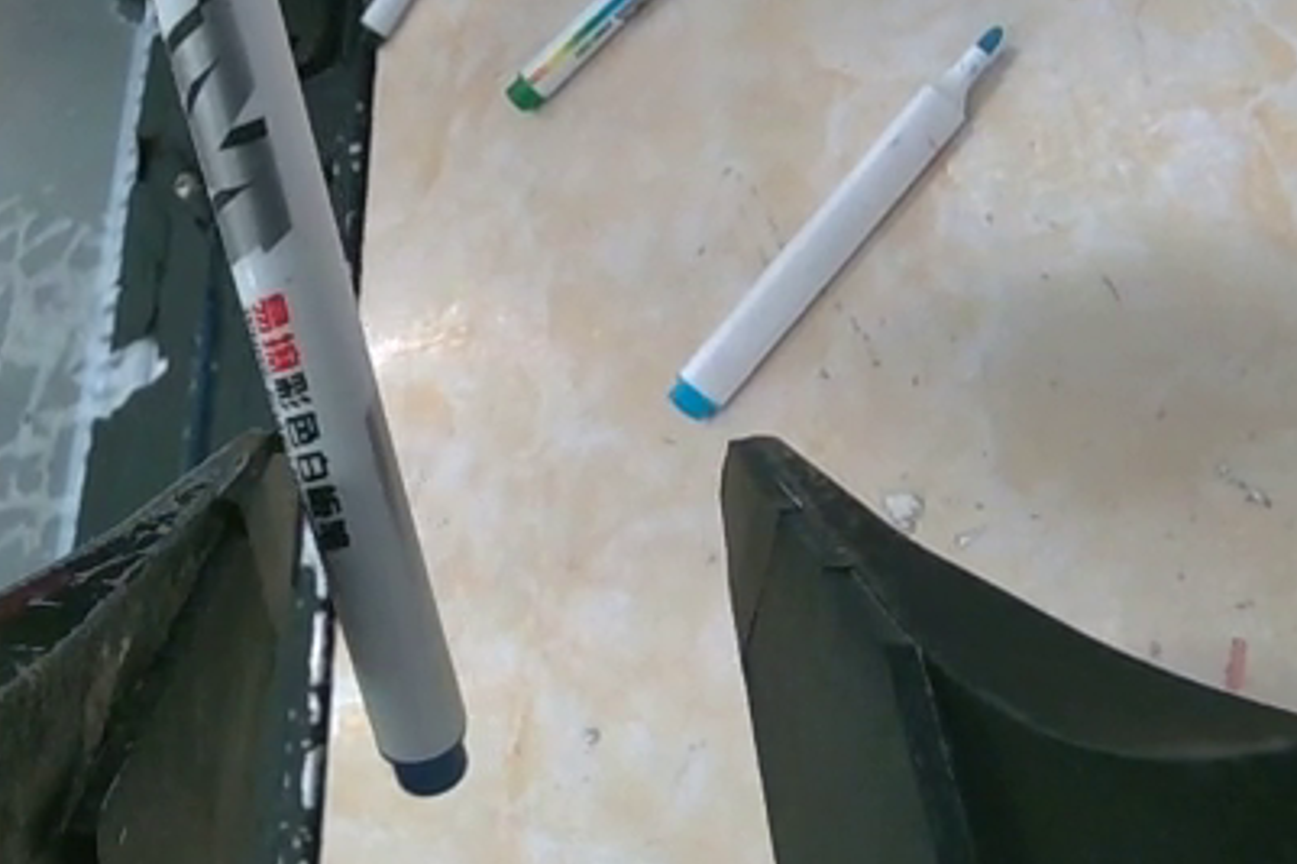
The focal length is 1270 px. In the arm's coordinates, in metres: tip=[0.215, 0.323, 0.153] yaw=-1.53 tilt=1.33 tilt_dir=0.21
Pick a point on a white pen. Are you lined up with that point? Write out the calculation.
White pen: at (800, 273)
Going straight down, the gripper lands at: (514, 457)
Offset right in the image ≈ -0.016 m (measured in the arm's xy plane; from this camera angle, the point appears right of the landing spot)
Offset up in the image ≈ 0.078 m
Image right, in the arm's axes = (cos(yaw), sin(yaw)) = (cos(-1.53), sin(-1.53)) = (0.041, -0.999)
Image up, in the arm's axes = (-sin(yaw), cos(yaw)) = (0.999, 0.041)
Move = offset right × image right + offset up × image up = -0.016 × (0.041, -0.999) + 0.078 × (0.999, 0.041) = (0.077, 0.019) m
Target = tip + move = (0.215, 0.323) + (0.077, 0.019) = (0.292, 0.342) m
Distance to move = √(0.077² + 0.019²) = 0.079 m
Lined up (within 0.02 m)? 0.079 ≥ 0.02, so no
